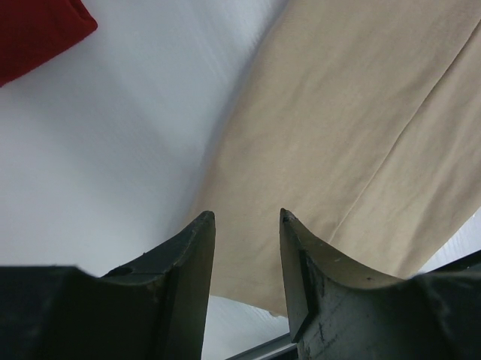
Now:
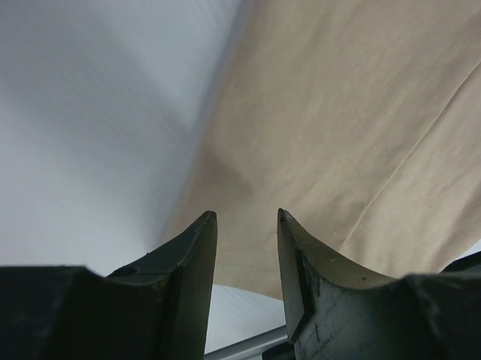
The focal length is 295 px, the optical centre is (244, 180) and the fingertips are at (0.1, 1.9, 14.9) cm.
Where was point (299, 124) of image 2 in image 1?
[282, 160]
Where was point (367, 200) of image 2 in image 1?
[337, 222]
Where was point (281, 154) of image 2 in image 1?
[268, 183]
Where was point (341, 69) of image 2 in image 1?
[313, 120]
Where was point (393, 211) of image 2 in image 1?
[359, 231]
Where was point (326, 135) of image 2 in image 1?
[303, 169]
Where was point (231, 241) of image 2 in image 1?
[225, 256]
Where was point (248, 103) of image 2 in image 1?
[244, 143]
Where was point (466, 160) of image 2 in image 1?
[413, 191]
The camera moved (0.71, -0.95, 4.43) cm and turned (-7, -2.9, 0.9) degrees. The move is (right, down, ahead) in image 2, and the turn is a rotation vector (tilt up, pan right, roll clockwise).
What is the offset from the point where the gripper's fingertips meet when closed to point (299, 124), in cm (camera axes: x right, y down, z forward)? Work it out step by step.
In image 1: (282, 160)
Lens distortion: small
Corrected for the turn = (282, 160) rotated by (7, 2.9, -0.9) degrees = (297, 122)
Parallax in x = 297 - 299 = -2 px, too small to triangulate
Depth by eye ≈ 15.9 cm
Right of the camera = (x - centre x) * depth / focal length = (299 - 244) * 15.9 / 295 = 3.0 cm
Down from the camera = (y - centre y) * depth / focal length = (124 - 180) * 15.9 / 295 = -3.0 cm
From the fingertips = (right, down, depth) - fingertips = (3.0, -3.0, 15.9) - (0.1, 1.9, 14.9) = (2.9, -4.9, 1.0) cm
If I closed now, would that point be between the fingertips? no
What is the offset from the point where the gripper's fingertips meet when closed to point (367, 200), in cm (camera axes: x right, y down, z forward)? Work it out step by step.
In image 1: (337, 222)
Lens distortion: small
Corrected for the turn = (337, 222) rotated by (7, 2.9, -0.9) degrees = (353, 184)
Parallax in y = 184 - 200 = -16 px
Pixels from centre = 184 - 180 = 4 px
Depth = (focal length * move down - pixels from centre * move ahead) / parallax = (295 * (-0.95) - 4 * 4.43) / (-16) = (-280.25 - 17.72) / (-16) = -297.97 / (-16) = 18.6 cm
Right of the camera = (x - centre x) * depth / focal length = (367 - 244) * 18.6 / 295 = 7.8 cm
Down from the camera = (y - centre y) * depth / focal length = (200 - 180) * 18.6 / 295 = 1.3 cm
From the fingertips = (right, down, depth) - fingertips = (7.8, 1.3, 18.6) - (0.1, 1.9, 14.9) = (7.7, -0.6, 3.7) cm
If I closed now, would that point be between the fingertips? no
